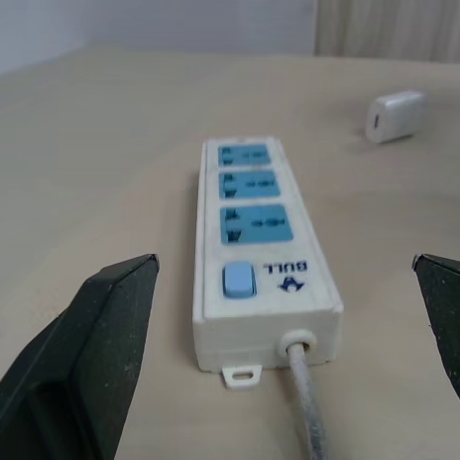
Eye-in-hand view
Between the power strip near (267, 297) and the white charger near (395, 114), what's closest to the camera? That would be the power strip.
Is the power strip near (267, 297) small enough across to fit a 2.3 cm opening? no
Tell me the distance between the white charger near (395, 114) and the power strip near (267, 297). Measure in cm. It's about 26.8 cm.
